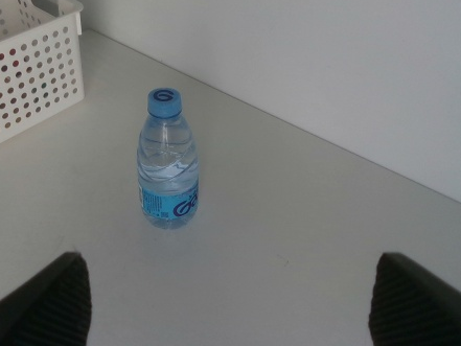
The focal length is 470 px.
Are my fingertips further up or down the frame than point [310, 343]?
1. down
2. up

2.

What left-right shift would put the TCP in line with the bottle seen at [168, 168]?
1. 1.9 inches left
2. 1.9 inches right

1.

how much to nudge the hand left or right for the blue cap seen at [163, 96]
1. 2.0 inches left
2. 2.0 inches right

1.

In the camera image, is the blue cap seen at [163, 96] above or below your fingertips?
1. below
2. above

2.

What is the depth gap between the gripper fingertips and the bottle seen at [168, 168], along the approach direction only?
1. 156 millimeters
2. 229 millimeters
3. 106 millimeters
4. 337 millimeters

4.

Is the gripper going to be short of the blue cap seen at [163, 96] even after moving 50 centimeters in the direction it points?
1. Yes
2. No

2.

